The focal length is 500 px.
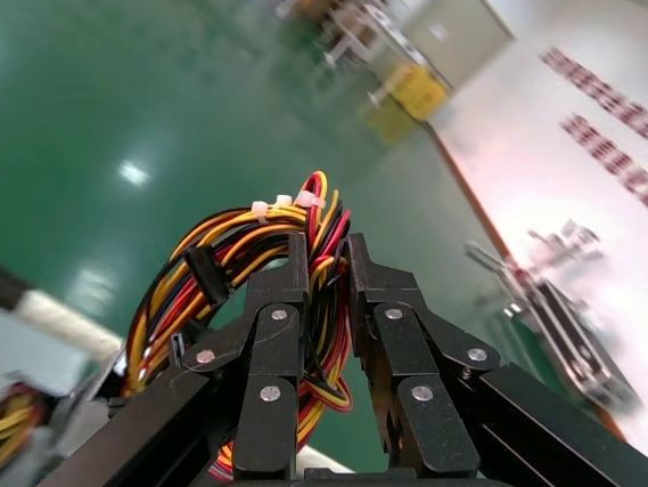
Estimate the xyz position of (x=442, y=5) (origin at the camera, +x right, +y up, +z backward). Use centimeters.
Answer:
(99.8, 202.1, -427.7)

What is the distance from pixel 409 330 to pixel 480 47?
4.820m

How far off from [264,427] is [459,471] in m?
0.031

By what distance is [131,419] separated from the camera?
0.082 metres

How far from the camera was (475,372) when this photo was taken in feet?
0.321

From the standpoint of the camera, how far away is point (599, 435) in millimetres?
81

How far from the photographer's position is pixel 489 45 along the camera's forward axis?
4.395m

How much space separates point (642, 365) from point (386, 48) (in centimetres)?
286.5

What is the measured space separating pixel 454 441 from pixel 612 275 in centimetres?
342.2

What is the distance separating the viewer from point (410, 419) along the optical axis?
3.29 inches

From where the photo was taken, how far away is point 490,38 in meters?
4.370

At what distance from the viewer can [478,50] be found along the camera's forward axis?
4423 millimetres

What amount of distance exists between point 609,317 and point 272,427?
333.4 cm

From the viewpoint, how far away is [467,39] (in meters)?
4.380

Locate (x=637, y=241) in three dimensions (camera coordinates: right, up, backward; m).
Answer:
(1.855, 0.013, -3.046)

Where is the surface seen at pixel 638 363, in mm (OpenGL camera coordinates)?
(1685, -644, -2750)

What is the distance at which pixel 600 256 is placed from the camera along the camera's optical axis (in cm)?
313.8
